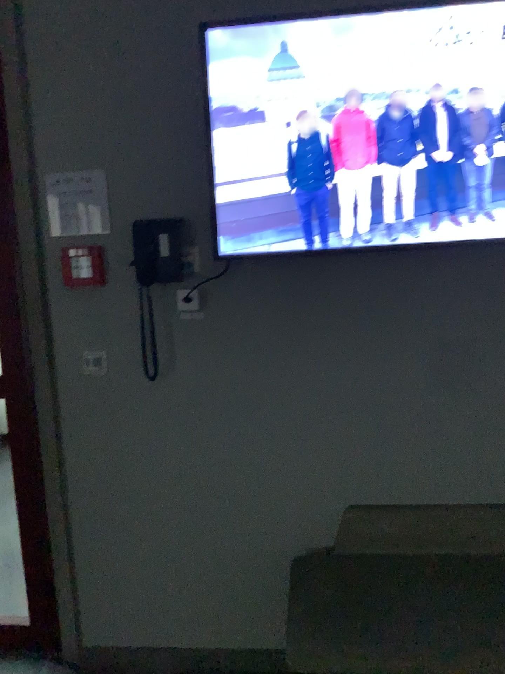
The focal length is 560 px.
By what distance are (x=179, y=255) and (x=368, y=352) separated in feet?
2.31

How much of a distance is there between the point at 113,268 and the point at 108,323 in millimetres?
194

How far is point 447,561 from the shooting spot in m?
1.80

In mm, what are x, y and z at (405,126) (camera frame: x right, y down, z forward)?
(466, -616, 1704)

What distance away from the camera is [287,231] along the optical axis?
177cm

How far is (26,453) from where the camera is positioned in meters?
2.11

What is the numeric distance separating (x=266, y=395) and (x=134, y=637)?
1.06 m

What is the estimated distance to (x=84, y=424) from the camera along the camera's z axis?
6.63ft

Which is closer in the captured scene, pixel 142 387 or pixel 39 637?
pixel 142 387

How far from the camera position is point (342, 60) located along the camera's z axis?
170cm

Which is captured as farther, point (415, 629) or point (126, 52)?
point (126, 52)

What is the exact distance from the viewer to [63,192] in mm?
1921

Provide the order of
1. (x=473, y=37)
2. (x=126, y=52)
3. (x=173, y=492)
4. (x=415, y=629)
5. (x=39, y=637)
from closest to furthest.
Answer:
(x=415, y=629), (x=473, y=37), (x=126, y=52), (x=173, y=492), (x=39, y=637)

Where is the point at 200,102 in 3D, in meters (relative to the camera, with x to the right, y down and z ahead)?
(-0.17, -0.74, 1.83)

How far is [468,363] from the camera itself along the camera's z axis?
183cm

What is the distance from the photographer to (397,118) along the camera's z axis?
1.70 m

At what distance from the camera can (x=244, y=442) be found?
77.1 inches

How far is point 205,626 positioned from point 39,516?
2.44ft

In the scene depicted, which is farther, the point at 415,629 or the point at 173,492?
the point at 173,492

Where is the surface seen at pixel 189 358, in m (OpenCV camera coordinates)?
(-0.21, 0.10, 1.95)

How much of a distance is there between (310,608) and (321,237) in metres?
1.10

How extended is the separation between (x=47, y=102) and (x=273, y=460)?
1.44 metres

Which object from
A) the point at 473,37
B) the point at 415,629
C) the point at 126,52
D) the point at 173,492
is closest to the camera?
the point at 415,629
